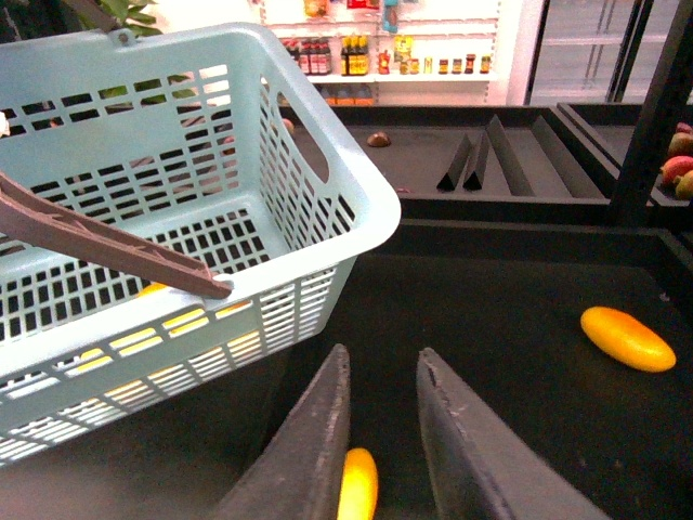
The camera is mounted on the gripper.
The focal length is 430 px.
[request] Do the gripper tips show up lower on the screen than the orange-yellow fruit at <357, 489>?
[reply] Nope.
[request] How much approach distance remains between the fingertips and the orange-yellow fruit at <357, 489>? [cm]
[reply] 18.8 cm.
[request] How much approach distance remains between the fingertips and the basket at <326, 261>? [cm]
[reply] 13.9 cm.
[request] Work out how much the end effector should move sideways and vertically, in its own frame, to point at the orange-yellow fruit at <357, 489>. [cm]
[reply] Right by 0.3 cm / down by 34.6 cm.
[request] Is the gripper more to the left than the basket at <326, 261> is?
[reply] Nope.
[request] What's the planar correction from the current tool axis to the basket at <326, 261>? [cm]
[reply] Left by 2.0 cm / down by 5.2 cm.
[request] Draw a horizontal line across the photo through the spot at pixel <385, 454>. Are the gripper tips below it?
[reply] Nope.
